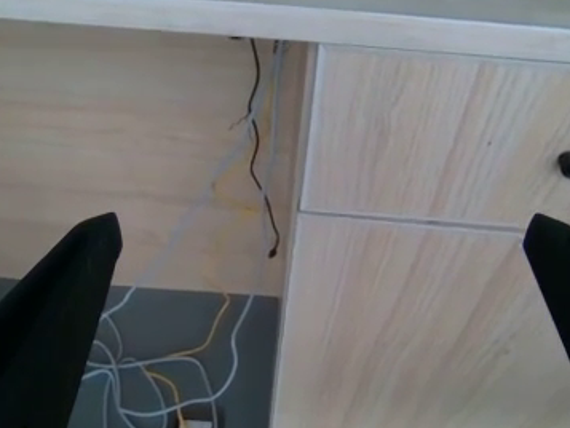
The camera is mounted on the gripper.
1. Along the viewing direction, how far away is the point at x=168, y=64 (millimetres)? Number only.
870
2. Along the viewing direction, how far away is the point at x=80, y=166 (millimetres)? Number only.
1032
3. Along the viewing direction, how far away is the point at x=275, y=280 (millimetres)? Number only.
1259
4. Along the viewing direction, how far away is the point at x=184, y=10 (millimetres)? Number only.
261
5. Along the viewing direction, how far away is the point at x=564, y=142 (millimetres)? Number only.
311
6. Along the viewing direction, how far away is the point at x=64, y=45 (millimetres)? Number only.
856
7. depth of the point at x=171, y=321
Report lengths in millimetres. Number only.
1242
